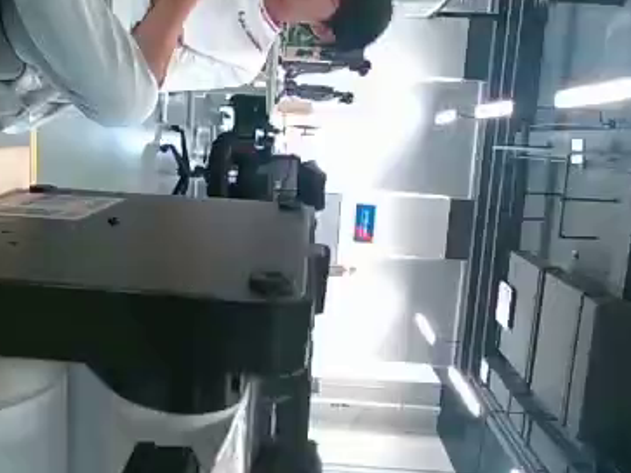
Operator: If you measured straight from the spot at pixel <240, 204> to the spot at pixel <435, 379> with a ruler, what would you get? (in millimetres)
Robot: 7017 mm.
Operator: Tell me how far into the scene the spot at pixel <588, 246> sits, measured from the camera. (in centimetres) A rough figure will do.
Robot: 607 cm.
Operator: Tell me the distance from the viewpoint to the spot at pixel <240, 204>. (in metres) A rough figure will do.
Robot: 0.34 m.
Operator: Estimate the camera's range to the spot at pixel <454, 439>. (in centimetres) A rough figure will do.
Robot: 697 cm.
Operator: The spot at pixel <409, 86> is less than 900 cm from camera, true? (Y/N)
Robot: Y.
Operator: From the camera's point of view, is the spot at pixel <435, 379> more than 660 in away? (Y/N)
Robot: N.
